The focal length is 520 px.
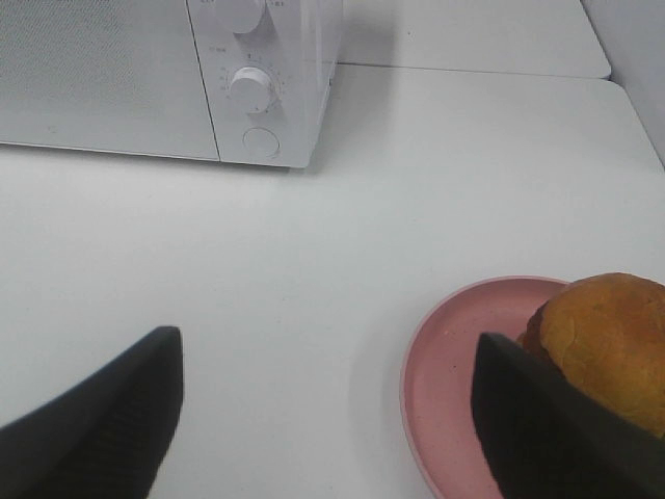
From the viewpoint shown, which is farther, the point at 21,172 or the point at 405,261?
the point at 21,172

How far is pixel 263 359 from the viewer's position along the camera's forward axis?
39.0cm

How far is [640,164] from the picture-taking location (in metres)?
0.53

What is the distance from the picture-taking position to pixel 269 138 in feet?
1.66

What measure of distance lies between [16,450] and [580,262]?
45.1 cm

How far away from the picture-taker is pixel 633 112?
1.930ft

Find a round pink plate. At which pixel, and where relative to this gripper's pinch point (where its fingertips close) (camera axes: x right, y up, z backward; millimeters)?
(458, 374), offset (83, -62, -250)

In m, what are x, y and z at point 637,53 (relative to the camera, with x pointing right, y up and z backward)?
(0.363, 0.212, -0.627)

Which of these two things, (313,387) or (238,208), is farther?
(238,208)

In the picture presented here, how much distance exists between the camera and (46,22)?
1.429 ft

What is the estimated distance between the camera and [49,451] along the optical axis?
7.3 cm

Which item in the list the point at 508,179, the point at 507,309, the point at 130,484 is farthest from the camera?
the point at 508,179

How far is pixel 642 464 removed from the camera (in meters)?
0.07

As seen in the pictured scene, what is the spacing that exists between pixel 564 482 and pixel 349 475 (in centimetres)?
26.6

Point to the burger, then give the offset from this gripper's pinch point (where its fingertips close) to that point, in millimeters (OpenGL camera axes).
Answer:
(608,343), offset (130, -16, -142)

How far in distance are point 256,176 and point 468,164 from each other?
8.70 inches

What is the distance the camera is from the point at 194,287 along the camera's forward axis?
1.445 feet

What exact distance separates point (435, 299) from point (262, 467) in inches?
7.18

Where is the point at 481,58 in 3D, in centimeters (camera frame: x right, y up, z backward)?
(19.4, 22.5, -68.4)
